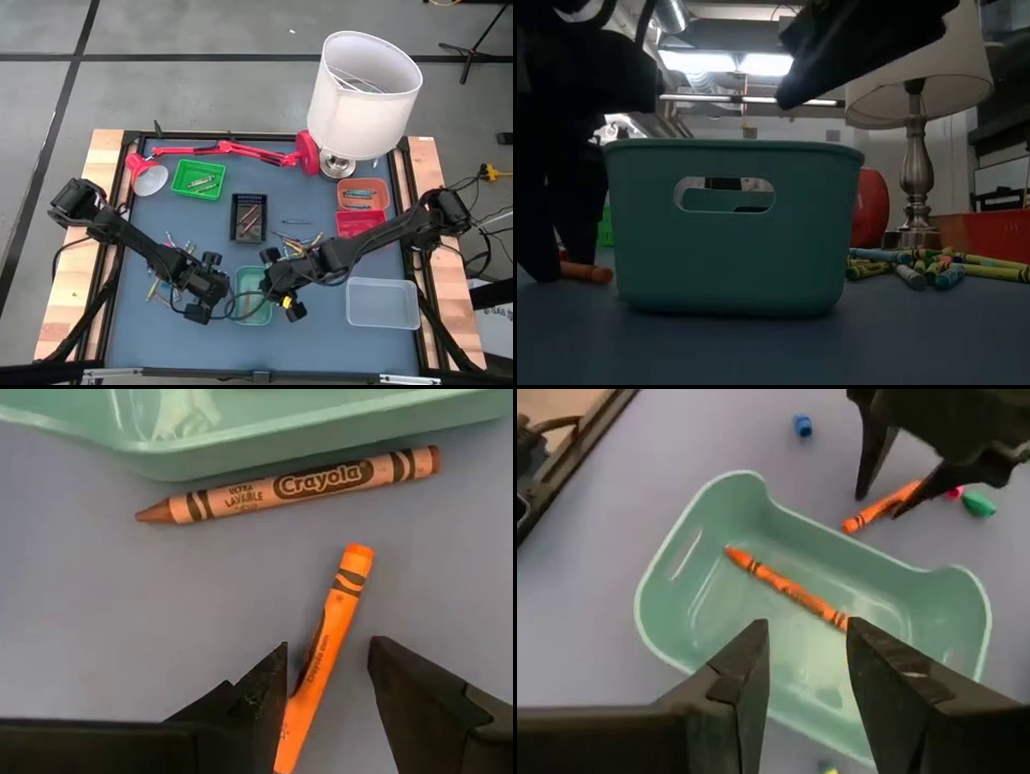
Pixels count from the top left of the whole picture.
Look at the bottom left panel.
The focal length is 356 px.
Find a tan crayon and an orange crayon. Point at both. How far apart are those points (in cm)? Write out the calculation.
Tan crayon: at (289, 486), depth ~ 10.0 cm
Orange crayon: at (353, 576), depth ~ 9.7 cm
Offset in the image plane ~ 3.1 cm
Depth offset = 10.0 - 9.7 = 0.3 cm
Straight-line distance = sqrt(offset in the image plane**2 + depth offset**2) = sqrt(3.1**2 + 0.3**2) = 3.1 cm
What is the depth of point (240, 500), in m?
0.100
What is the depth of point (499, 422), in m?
0.103
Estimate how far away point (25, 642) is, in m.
0.109
